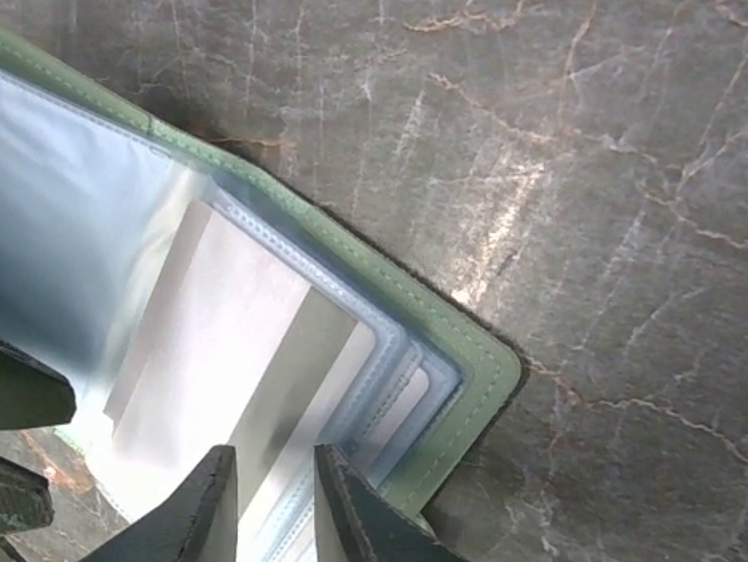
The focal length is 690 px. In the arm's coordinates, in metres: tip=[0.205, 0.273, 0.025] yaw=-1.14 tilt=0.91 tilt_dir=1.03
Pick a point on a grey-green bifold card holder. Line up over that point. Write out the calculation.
Grey-green bifold card holder: at (232, 328)
Going straight down, the gripper lands at: (295, 451)
Gap right in the image ≈ -0.016 m
Gap up in the image ≈ 0.027 m
Image right, in the arm's axes = (cos(yaw), sin(yaw)) = (cos(-1.14), sin(-1.14)) = (0.418, -0.909)
Image up, in the arm's axes = (-sin(yaw), cos(yaw)) = (0.909, 0.418)
Move = gap right * image right + gap up * image up = -0.016 * (0.418, -0.909) + 0.027 * (0.909, 0.418) = (0.018, 0.026) m
Goal = tip + move = (0.205, 0.273) + (0.018, 0.026) = (0.223, 0.299) m
Length of the move = sqrt(0.018^2 + 0.026^2) = 0.032 m
Lined up before the move (within 0.02 m)? 0.032 >= 0.02, so no
